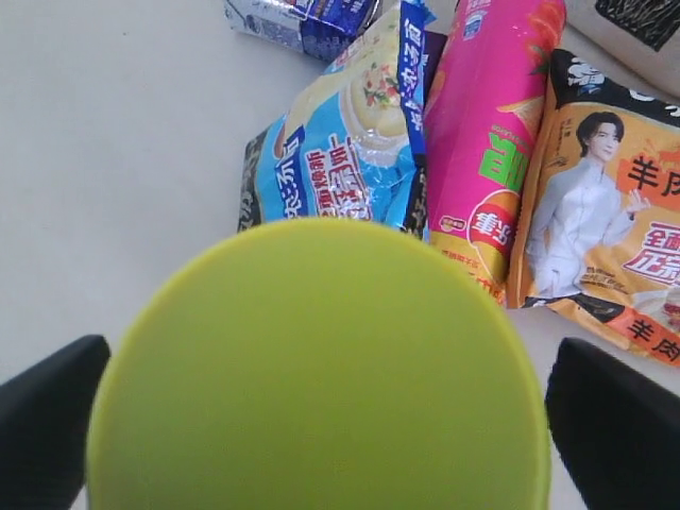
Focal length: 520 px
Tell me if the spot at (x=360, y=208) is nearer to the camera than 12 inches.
yes
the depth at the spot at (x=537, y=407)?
Around 81 millimeters.
